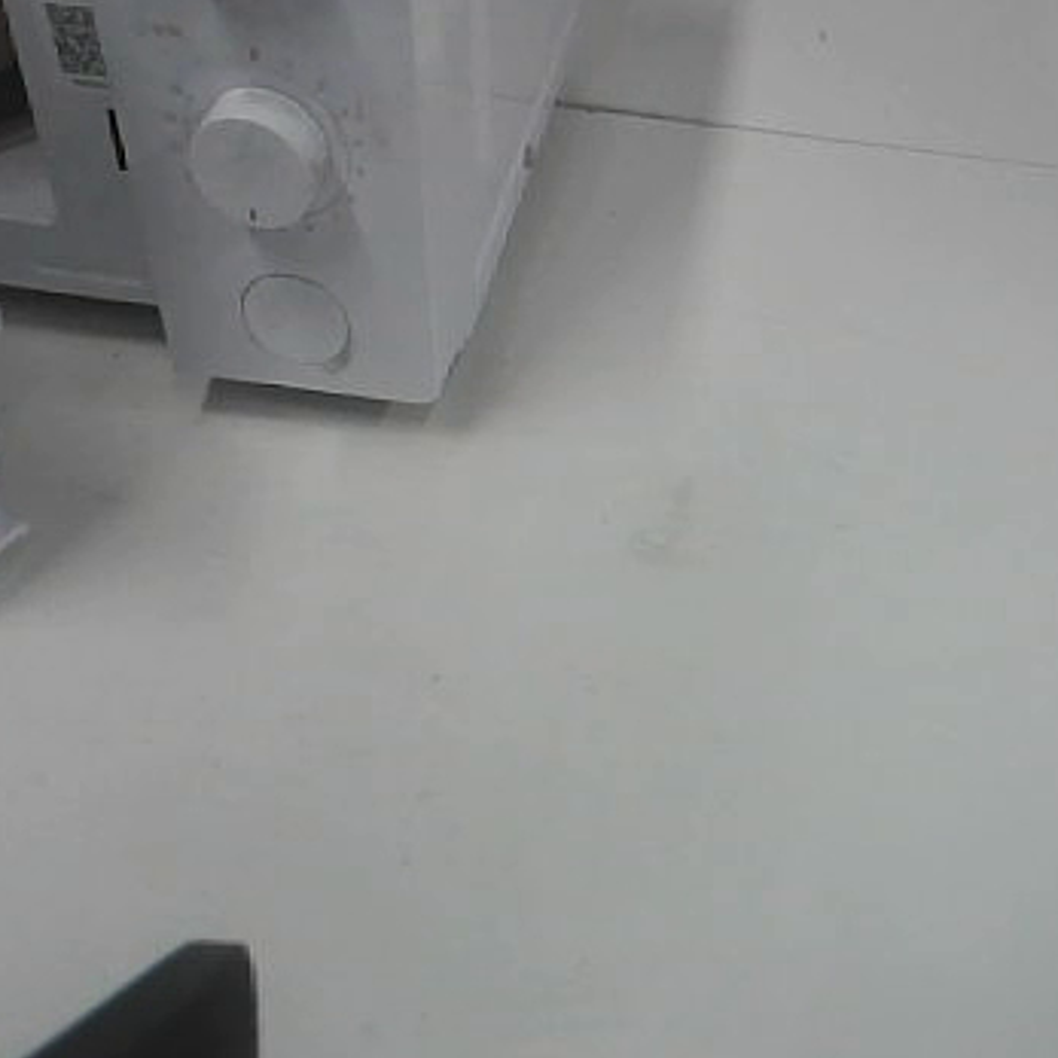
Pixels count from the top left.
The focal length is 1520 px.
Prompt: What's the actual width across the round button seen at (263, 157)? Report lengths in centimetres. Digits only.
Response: 3.9

